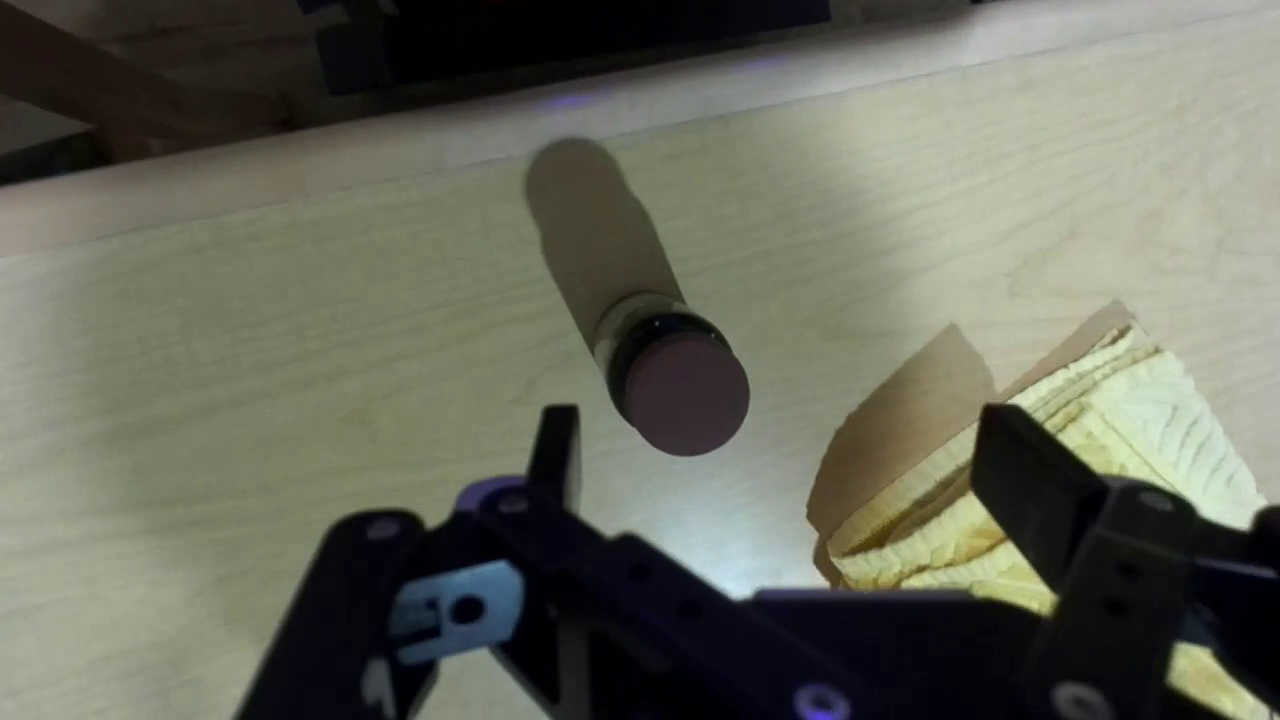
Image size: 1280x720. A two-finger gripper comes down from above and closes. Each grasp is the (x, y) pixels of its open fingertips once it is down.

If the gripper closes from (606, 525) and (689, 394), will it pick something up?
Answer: No

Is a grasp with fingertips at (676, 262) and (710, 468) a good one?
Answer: Yes

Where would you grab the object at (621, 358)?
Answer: [[602, 431], [734, 315]]

